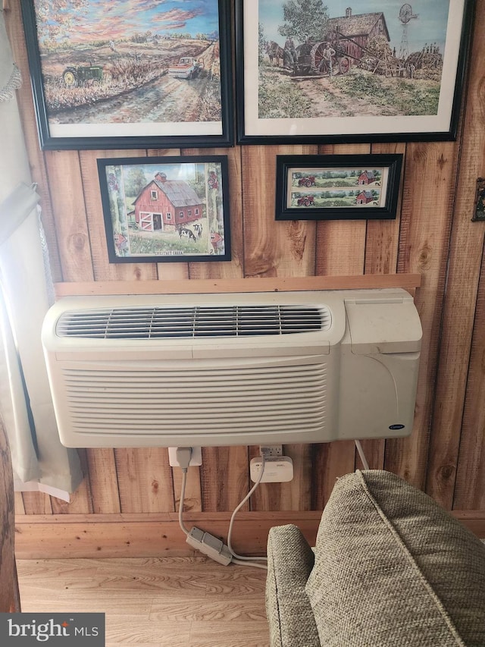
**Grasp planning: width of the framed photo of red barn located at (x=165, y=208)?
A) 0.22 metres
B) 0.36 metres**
B

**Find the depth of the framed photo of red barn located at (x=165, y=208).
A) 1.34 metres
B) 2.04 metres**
B

